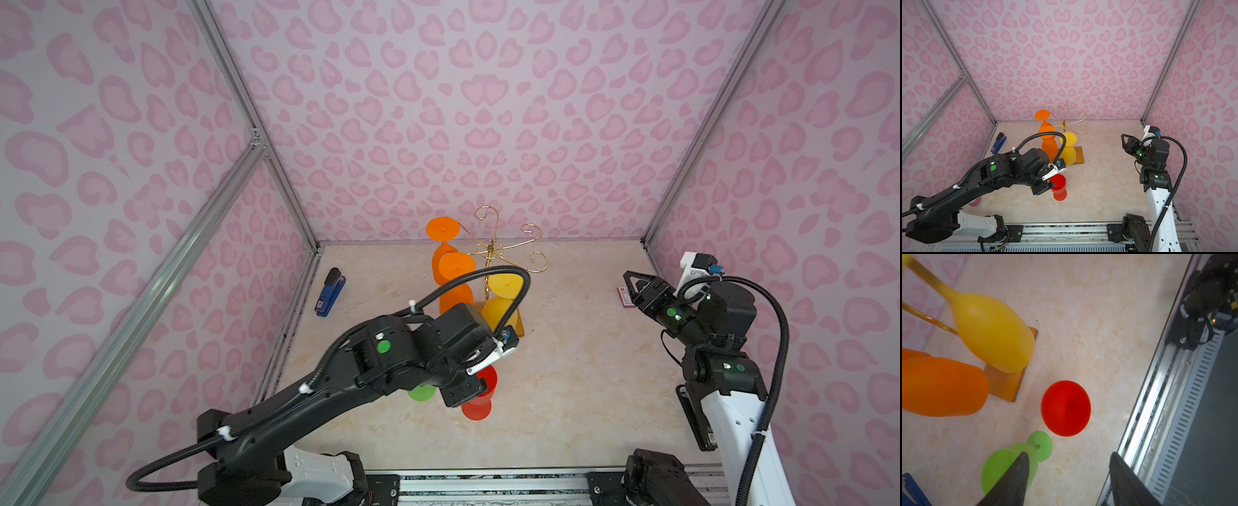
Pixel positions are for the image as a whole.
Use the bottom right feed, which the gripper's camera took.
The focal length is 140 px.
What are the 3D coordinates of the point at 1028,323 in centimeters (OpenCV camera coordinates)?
(-13.2, -16.7, 44.5)

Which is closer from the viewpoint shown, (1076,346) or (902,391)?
(902,391)

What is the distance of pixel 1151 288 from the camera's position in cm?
40.0

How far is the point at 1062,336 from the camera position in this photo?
42.2 centimetres

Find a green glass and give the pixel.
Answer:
(1008, 462)

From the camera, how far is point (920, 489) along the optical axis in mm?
431

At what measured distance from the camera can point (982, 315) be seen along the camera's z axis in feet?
0.486

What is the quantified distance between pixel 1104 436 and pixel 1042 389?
20.7 cm

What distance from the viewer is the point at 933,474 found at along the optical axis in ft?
1.416

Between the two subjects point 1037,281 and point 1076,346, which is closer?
point 1076,346

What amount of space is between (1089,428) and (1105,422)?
1.81 inches

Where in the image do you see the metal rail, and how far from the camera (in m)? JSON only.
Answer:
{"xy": [1155, 406], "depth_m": 0.362}

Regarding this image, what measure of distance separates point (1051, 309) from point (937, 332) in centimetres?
41.9

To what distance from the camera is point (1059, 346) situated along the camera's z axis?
42.0 cm

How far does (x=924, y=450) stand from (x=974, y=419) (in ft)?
0.653

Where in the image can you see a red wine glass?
(1066, 408)

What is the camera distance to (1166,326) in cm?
38.1

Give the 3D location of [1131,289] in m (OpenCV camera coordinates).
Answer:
(0.176, -0.245, 0.409)

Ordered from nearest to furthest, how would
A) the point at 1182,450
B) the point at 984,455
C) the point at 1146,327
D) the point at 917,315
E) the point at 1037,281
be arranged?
the point at 917,315 → the point at 1182,450 → the point at 1146,327 → the point at 984,455 → the point at 1037,281

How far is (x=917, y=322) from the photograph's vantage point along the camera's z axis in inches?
18.99
